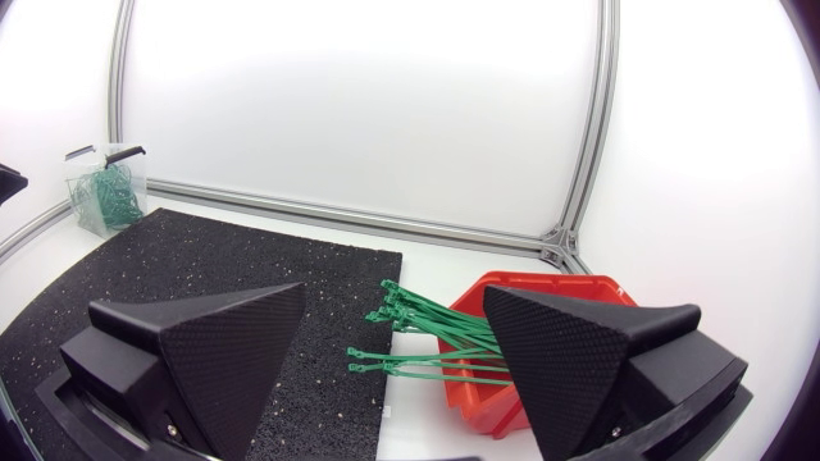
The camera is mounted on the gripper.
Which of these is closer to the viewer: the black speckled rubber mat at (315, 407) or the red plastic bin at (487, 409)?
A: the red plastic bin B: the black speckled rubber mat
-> A
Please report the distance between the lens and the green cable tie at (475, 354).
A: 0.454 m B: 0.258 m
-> B
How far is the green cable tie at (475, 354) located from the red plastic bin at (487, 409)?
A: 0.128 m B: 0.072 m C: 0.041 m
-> B
